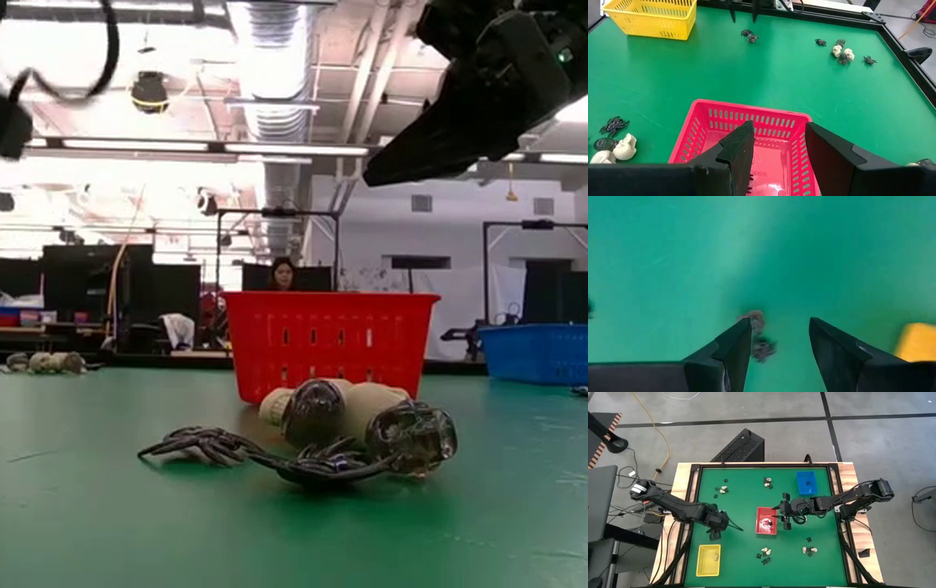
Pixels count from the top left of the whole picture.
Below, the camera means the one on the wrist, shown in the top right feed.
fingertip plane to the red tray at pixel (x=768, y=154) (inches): 4.3
